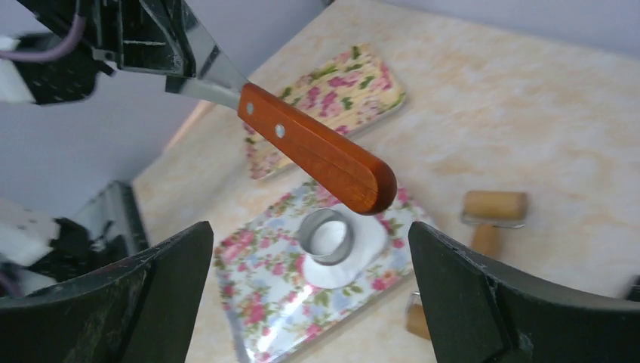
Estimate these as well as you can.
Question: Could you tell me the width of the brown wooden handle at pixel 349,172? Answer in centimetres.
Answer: 2.4 cm

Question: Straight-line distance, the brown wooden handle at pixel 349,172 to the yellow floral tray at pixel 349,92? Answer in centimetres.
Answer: 49.2 cm

